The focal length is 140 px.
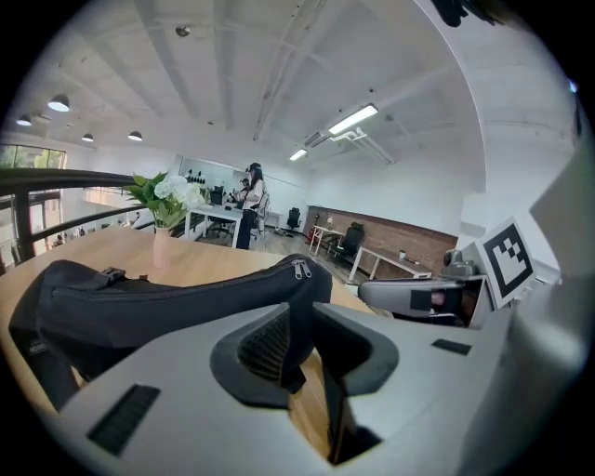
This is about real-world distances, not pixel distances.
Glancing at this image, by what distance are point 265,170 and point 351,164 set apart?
126.83 inches

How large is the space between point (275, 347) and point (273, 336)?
1.2cm

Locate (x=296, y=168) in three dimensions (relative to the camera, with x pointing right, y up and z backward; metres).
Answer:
(-0.061, 2.757, -5.434)

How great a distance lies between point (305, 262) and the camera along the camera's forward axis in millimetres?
230

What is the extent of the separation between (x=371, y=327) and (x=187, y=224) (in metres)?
2.173

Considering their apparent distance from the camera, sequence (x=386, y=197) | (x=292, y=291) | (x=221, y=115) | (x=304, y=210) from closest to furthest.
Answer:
(x=292, y=291), (x=386, y=197), (x=221, y=115), (x=304, y=210)

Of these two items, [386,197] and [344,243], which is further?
[344,243]

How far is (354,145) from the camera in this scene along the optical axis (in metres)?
3.168

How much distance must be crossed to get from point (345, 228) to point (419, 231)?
1.987 m

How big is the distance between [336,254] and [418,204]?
2407 mm

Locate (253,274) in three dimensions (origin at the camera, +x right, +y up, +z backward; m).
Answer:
(-0.058, -0.052, -0.177)

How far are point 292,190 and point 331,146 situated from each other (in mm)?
2420

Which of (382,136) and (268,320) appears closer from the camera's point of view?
(268,320)

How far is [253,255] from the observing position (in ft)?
2.239

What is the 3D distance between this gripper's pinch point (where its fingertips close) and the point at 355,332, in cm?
5.2

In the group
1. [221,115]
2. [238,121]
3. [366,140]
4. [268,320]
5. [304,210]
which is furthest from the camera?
[304,210]

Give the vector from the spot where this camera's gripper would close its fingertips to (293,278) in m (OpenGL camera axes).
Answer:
(-0.014, -0.009, -0.089)

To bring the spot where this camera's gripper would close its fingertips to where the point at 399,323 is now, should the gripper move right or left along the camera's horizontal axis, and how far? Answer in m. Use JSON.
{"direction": "right", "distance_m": 0.047}

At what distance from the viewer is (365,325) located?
0.066 metres

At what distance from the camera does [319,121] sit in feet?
9.529

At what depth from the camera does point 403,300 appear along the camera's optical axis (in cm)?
10.8

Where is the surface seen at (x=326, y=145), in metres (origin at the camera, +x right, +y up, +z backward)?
(0.858, 2.660, -3.669)

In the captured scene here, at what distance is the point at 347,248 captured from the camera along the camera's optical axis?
347.0 cm

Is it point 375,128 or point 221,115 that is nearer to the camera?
point 375,128

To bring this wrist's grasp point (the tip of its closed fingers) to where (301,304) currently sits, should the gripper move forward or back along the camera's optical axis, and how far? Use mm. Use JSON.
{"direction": "forward", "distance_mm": 79}

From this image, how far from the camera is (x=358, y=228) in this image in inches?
133.97

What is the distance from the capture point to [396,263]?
74.50 inches
